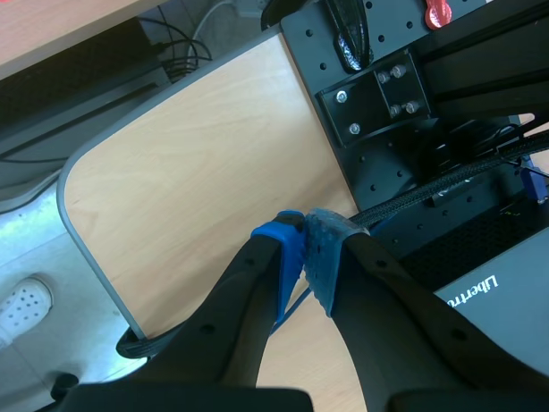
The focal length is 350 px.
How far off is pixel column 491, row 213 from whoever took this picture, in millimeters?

356 mm.

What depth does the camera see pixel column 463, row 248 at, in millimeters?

325 mm.

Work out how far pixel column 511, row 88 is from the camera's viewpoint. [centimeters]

20.0 cm.

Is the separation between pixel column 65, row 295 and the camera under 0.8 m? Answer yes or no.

No.

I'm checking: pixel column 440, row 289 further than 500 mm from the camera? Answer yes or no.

No.

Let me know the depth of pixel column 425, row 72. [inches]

10.2 in.

